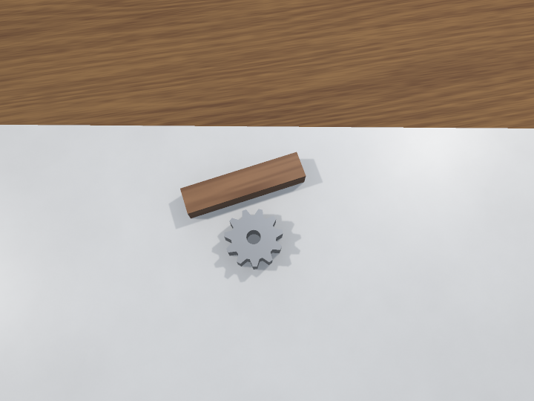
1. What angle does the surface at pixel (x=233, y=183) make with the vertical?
Approximately 90°
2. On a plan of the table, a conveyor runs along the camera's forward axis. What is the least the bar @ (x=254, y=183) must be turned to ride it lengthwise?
Approximately 70°
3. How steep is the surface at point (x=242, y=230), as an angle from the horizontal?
Approximately 0°
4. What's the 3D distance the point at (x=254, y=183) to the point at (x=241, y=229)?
Approximately 1.3 in
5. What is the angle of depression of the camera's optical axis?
Approximately 74°
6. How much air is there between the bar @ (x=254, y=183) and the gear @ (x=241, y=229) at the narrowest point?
Approximately 0.4 in
